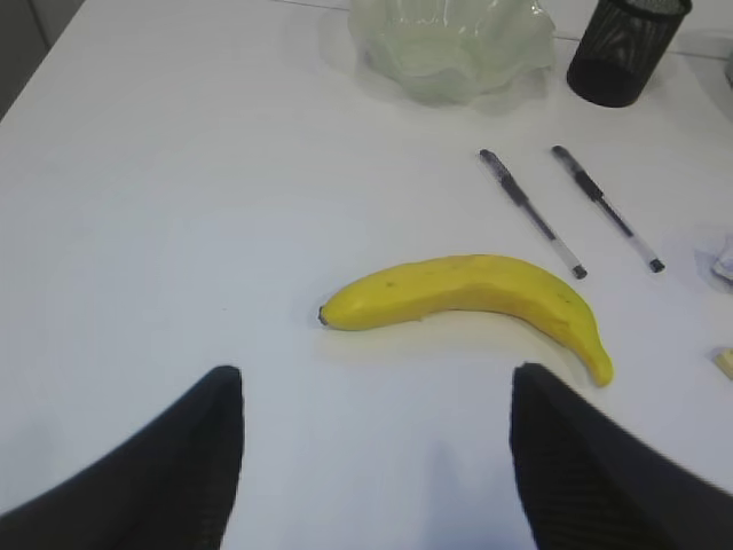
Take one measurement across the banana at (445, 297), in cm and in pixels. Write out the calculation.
True size ≈ 16.5 cm
Endpoints: (360, 279), (597, 330)
Size in pixels = sqrt((597 - 360)^2 + (330 - 279)^2) = 242 px
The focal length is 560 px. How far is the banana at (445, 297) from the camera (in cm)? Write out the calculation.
Depth = focal length * true size / size in pixels = 560 * 16.5 / 242 = 38.2 cm
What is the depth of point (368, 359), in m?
0.381
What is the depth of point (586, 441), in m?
0.086
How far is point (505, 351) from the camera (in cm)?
39.8
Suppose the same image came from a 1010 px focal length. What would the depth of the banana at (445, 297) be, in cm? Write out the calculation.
Depth = focal length * true size / size in pixels = 1010 * 16.5 / 242 = 68.9 cm
